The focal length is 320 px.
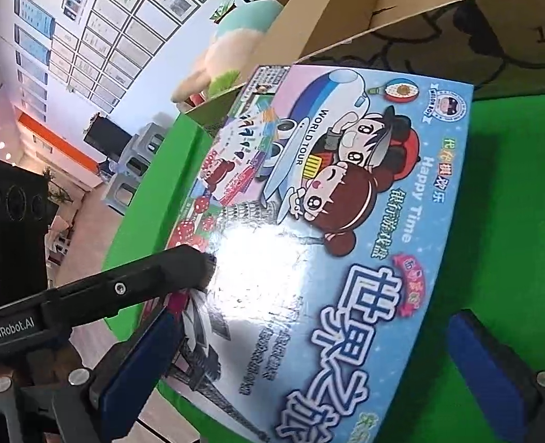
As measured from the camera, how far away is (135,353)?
0.081 m

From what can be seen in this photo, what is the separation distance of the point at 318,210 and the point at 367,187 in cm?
2.2

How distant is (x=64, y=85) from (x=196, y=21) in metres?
2.294

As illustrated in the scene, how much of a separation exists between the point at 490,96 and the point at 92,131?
3900mm

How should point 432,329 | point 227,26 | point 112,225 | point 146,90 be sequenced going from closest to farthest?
point 432,329, point 227,26, point 146,90, point 112,225

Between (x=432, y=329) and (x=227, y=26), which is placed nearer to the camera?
(x=432, y=329)

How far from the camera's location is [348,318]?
11.0 cm

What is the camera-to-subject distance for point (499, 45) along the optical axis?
11.3 centimetres

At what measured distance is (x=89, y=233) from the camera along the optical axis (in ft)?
15.271

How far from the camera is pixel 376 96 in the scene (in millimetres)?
134

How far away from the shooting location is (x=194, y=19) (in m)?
1.534

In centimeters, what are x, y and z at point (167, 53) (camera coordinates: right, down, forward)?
(-75.4, -113.3, 189.3)

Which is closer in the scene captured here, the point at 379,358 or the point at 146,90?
the point at 379,358

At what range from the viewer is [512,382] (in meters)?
0.056

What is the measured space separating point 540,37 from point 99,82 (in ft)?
10.664

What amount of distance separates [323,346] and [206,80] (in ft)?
0.931

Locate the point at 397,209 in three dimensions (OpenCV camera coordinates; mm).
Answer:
(47, -5, 113)

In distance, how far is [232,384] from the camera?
0.125 metres

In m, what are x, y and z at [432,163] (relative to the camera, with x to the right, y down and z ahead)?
(0.062, -0.022, 0.112)

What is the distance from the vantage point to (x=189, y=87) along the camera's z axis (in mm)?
304

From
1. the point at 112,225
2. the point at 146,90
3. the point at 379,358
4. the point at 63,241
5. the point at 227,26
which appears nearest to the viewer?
the point at 379,358

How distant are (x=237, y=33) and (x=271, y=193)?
25.4 centimetres

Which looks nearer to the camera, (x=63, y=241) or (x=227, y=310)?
(x=227, y=310)
